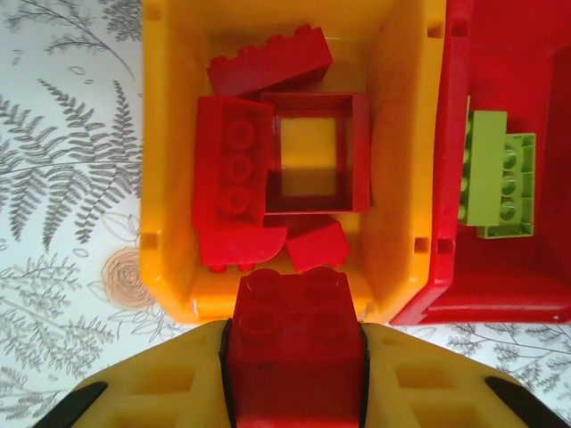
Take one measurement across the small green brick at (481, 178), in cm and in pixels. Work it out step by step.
Real size ≈ 6.2 cm
Endpoints: (478, 225), (486, 112)
Size in the image = √((486 - 478)² + (225 - 112)²) = 113 px
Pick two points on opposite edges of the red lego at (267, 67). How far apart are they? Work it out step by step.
Real size ≈ 6.3 cm
Endpoints: (212, 87), (328, 47)
Size in the image = √((328 - 212)² + (87 - 47)²) = 123 px
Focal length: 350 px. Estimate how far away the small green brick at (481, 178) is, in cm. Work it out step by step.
Distance from the camera = focal length × real size / size in the image = 350 × 6.2 / 113 = 19.2 cm
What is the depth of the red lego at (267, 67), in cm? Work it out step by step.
Distance from the camera = focal length × real size / size in the image = 350 × 6.3 / 123 = 17.9 cm
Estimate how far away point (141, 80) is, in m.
0.207
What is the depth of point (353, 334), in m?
0.078
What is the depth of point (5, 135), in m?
0.205
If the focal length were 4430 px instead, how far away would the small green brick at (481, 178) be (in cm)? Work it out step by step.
Distance from the camera = focal length × real size / size in the image = 4430 × 6.2 / 113 = 243.1 cm
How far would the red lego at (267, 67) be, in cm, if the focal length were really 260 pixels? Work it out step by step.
Distance from the camera = focal length × real size / size in the image = 260 × 6.3 / 123 = 13.3 cm
